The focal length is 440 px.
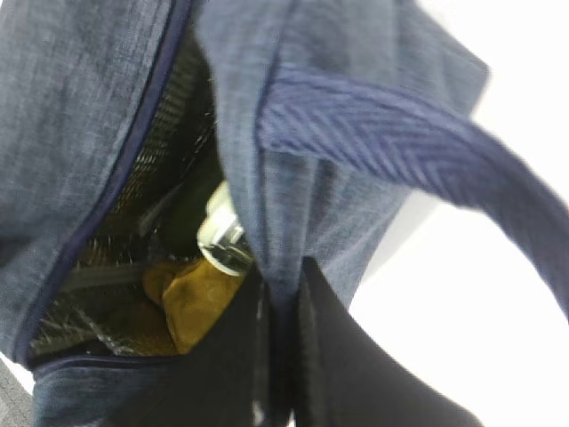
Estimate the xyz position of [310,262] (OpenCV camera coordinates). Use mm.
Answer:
(6, 17, 114)

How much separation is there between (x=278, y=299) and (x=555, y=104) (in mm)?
239

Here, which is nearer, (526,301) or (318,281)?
(318,281)

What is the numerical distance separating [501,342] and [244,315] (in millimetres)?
238

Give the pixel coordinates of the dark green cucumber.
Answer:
(190, 210)

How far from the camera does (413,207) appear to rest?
0.289 meters

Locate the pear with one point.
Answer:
[190, 298]

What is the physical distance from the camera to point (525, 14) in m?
0.269

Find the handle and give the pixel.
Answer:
(399, 133)

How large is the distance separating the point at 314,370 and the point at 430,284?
23.3 centimetres

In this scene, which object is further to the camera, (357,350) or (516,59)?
(516,59)

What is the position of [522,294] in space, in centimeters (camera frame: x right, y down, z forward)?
(14.2, 5.8, 26.6)

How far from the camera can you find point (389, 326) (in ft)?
0.960

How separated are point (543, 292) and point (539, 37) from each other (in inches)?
6.01

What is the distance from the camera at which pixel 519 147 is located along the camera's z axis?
26.6cm

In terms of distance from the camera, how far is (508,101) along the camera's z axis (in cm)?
26.9

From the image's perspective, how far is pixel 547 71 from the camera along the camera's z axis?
262 mm

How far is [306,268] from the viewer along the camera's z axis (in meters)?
0.109

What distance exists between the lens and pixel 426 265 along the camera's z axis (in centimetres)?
28.5
